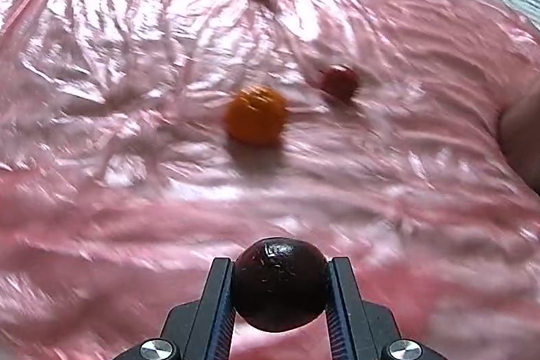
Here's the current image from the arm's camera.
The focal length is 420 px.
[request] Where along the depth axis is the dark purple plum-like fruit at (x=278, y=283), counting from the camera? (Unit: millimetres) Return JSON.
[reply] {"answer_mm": 104}
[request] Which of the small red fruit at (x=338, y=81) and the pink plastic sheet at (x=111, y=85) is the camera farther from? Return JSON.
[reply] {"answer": "small red fruit"}
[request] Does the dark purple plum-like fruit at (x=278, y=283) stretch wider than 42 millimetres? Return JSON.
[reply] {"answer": false}
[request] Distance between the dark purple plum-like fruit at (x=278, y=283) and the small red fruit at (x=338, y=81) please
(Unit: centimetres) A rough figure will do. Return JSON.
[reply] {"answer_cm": 26}
